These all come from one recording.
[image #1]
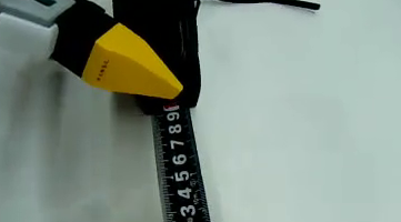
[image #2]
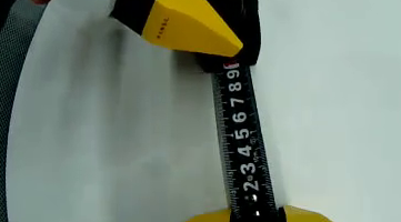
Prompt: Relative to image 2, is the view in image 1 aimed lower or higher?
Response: higher

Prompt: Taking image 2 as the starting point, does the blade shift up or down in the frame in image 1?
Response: down

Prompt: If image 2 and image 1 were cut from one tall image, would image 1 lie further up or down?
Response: up

